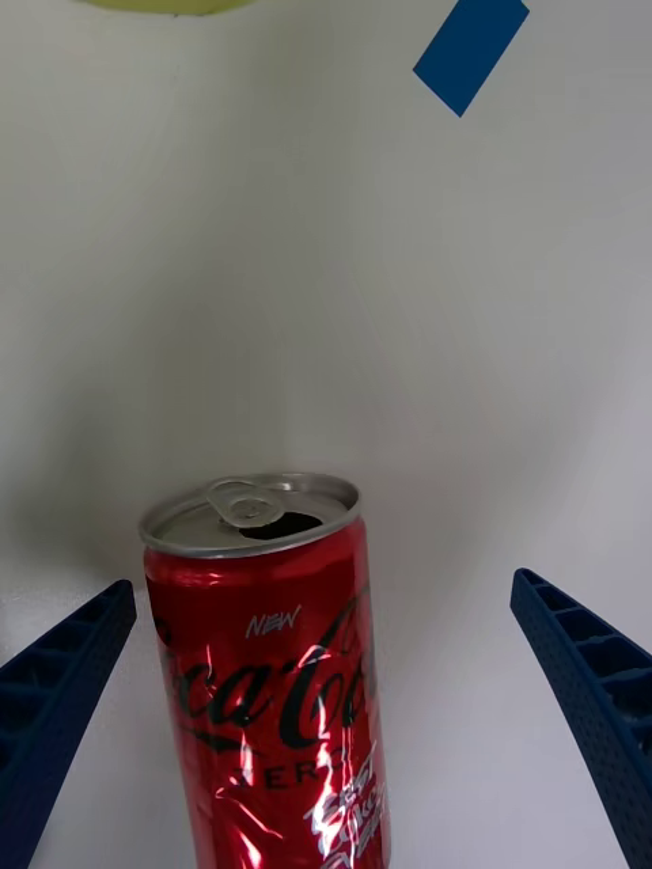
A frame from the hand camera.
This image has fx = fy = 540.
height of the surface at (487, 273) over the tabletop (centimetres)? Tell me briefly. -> Its height is 0.0cm.
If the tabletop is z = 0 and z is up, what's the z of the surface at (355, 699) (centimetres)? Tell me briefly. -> Its height is 5.1cm.
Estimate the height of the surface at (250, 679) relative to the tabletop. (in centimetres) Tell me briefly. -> Its height is 5.3cm.
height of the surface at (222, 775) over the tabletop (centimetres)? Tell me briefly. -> Its height is 4.9cm.
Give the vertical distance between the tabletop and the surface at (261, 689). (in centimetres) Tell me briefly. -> It's 5.3cm up.
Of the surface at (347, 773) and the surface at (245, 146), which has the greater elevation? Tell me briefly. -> It's the surface at (347, 773).
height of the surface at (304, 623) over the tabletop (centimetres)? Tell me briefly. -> It's 5.4cm up.
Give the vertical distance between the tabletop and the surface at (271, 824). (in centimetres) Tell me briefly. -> Its height is 5.3cm.
